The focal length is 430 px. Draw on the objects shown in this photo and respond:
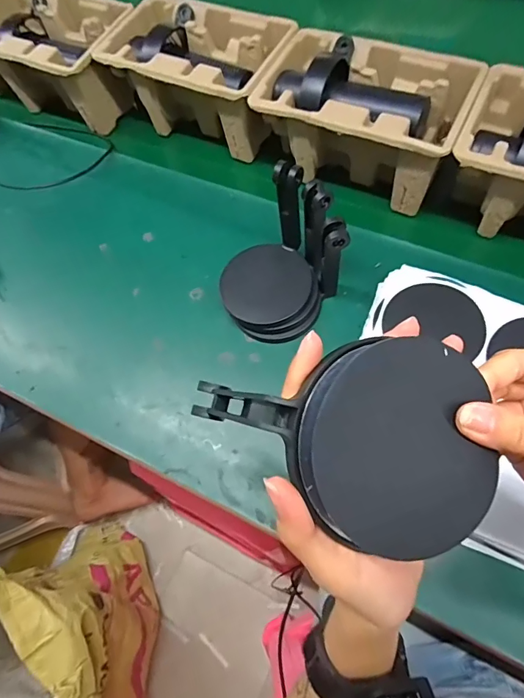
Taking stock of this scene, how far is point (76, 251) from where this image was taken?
1.785 ft

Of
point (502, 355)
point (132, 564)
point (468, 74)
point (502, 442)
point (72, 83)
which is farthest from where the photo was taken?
point (132, 564)

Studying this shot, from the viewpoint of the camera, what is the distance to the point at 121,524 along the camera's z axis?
43.20 inches

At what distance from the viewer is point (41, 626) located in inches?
21.53

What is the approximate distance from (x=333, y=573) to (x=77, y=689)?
57.6cm

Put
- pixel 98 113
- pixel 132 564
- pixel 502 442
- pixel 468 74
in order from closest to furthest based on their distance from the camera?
pixel 502 442
pixel 468 74
pixel 98 113
pixel 132 564

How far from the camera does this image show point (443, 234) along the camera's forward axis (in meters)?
0.508

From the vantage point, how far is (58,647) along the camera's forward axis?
55.4cm

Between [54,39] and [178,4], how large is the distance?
0.203m

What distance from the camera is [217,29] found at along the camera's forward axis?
0.560 metres

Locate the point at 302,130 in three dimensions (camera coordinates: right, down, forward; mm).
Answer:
(46, -247, 484)

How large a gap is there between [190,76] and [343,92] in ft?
0.581

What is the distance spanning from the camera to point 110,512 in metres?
1.089

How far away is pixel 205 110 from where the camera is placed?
1.833 ft

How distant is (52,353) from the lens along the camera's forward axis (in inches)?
19.33

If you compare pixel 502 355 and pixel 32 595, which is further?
pixel 32 595

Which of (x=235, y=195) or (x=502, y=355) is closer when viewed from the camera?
(x=502, y=355)

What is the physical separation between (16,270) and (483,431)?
561mm

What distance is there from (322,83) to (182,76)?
0.164 meters

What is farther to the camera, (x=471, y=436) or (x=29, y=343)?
(x=29, y=343)

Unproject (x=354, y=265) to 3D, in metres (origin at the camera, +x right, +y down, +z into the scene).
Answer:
(0.104, -0.094, 0.481)

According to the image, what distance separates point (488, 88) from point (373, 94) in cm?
11.5

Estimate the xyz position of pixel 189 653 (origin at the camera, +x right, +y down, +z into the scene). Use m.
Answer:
(-0.167, 0.703, 0.990)
